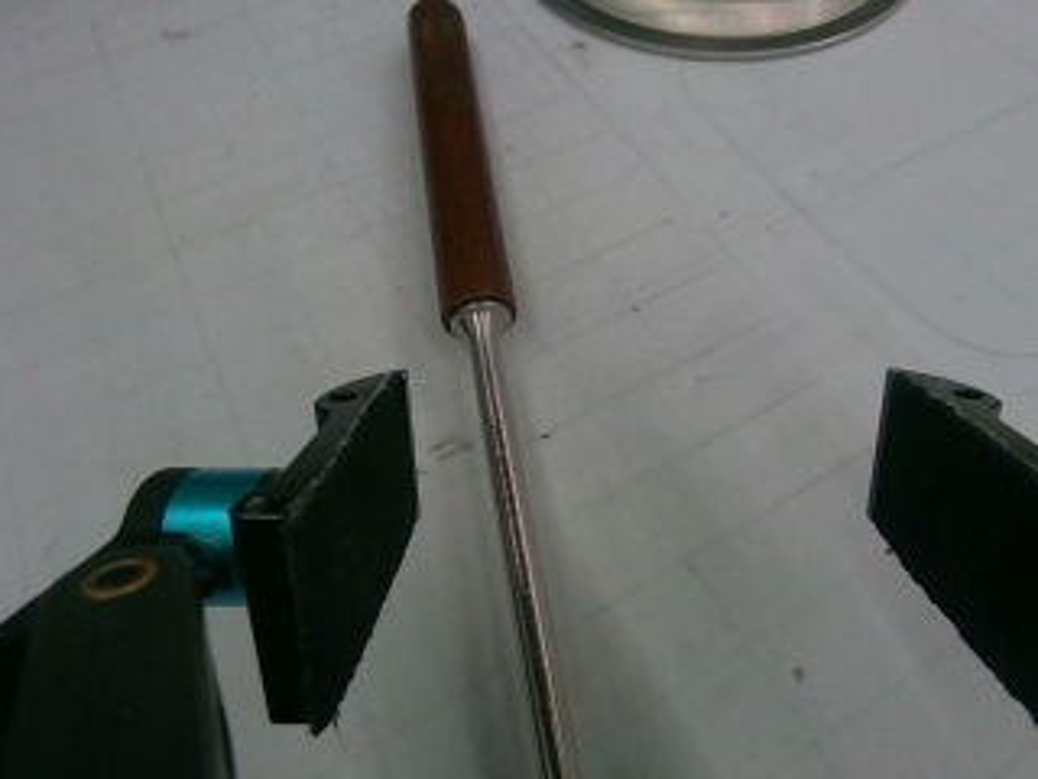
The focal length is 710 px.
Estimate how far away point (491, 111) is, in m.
0.213
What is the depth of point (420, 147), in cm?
18.9
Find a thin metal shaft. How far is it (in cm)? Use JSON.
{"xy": [481, 316], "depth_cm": 15.6}
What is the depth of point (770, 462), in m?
0.153
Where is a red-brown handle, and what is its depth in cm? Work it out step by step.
Position in the image: (462, 209)
Edges: (426, 166), (487, 156)
Size in the image = √((487 − 426)² + (166 − 156)²) = 62 px
True size ≈ 1.6 cm
Distance from the camera = focal length × true size / size in the image = 710 × 1.6 / 62 = 18.3 cm
